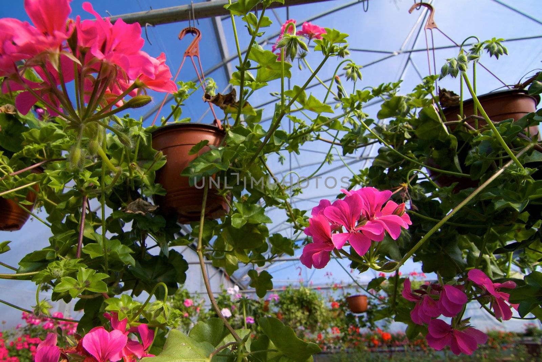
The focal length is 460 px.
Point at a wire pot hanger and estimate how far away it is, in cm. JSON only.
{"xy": [192, 55], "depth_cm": 132.7}
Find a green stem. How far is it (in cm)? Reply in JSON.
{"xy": [205, 271], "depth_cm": 92.9}
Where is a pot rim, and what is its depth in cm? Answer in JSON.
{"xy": [187, 127], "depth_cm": 119.1}
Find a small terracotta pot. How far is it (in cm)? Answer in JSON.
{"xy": [177, 163], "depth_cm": 116.9}
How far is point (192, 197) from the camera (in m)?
1.148
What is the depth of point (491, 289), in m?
0.901
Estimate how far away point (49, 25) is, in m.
0.650
